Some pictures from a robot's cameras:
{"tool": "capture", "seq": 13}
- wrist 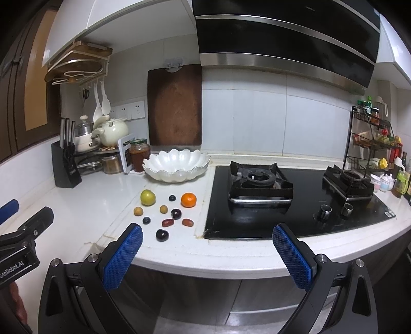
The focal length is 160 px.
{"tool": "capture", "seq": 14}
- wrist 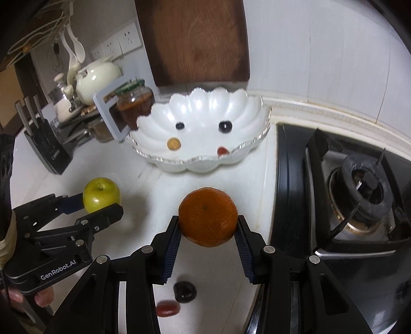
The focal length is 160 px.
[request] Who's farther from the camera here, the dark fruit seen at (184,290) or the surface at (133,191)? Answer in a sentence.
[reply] The surface at (133,191) sits farther back.
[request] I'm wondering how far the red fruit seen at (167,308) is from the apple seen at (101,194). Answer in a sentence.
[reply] It's about 14.8 centimeters.
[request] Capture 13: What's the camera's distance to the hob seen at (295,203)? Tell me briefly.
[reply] Looks like 44.0 centimeters.
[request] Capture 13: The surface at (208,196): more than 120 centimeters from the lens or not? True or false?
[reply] False.
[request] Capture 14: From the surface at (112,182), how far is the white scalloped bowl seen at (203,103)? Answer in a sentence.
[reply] I'd say 32.2 centimeters.
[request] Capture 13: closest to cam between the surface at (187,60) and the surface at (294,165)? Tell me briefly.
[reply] The surface at (187,60), I think.
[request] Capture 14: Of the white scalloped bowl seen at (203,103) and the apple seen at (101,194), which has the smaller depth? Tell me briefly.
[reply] Looks like the apple.
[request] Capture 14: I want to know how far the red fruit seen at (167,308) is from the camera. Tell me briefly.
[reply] Looks like 13.2 centimeters.
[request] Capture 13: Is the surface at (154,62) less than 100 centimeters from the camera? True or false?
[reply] True.
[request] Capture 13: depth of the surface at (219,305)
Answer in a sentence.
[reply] It's about 38.6 centimeters away.
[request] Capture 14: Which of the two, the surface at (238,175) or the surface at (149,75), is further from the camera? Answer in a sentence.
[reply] The surface at (149,75) lies farther out.
